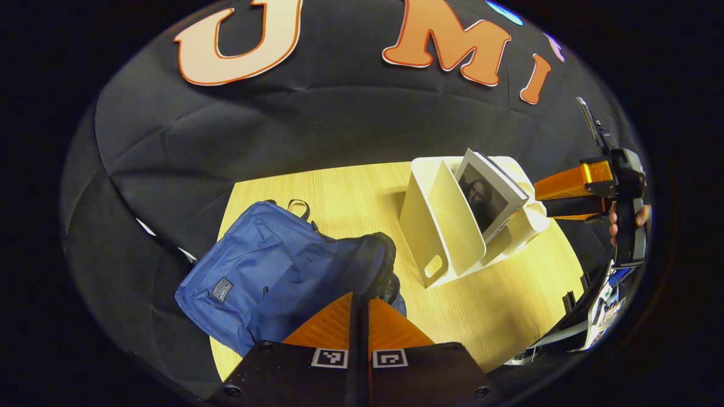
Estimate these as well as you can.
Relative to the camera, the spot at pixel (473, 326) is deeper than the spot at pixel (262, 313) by 5.8 centimetres.
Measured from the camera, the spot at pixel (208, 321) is 19.0 centimetres away.
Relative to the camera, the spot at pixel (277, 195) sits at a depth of 54.9 centimetres.
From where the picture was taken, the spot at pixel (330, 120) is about 45.8 centimetres away.
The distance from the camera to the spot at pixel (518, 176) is 40.2 centimetres.
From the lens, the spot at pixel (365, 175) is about 61.8 centimetres away.
